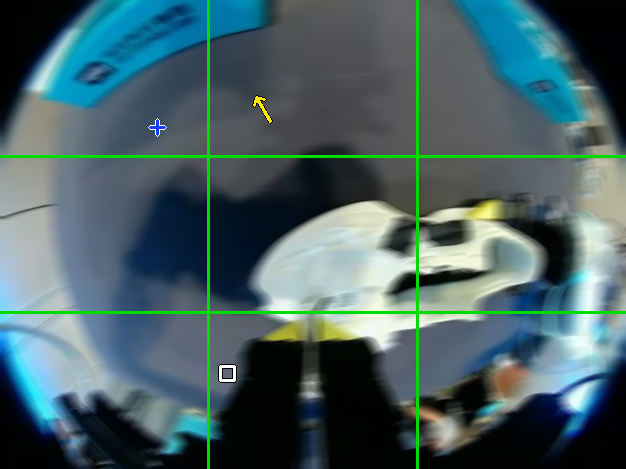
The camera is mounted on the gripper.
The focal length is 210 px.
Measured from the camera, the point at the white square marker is 25 cm away.
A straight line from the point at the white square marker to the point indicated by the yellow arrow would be 38 cm long.
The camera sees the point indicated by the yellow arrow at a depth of 18 cm.
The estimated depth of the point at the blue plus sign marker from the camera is 18 cm.
